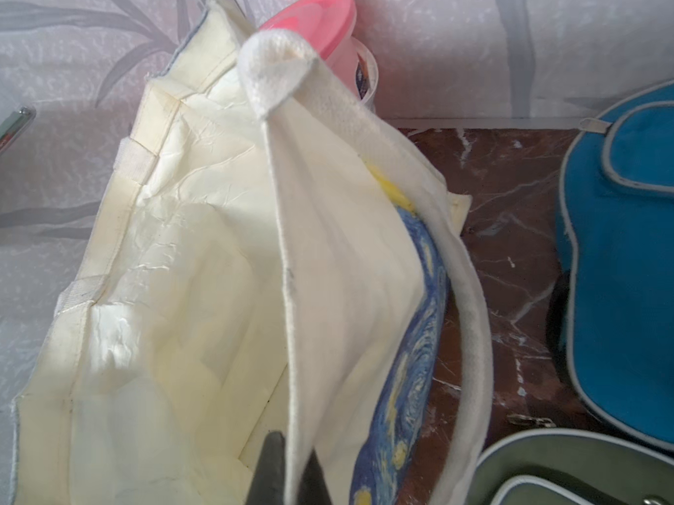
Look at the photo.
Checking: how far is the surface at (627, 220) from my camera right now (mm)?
285 millimeters
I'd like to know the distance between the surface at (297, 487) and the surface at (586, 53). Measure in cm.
44.2 centimeters
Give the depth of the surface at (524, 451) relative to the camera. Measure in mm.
259 millimeters
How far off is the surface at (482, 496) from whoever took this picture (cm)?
25.6 centimeters
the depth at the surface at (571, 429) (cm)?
25.7 centimeters
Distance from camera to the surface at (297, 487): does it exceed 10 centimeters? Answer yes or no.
no
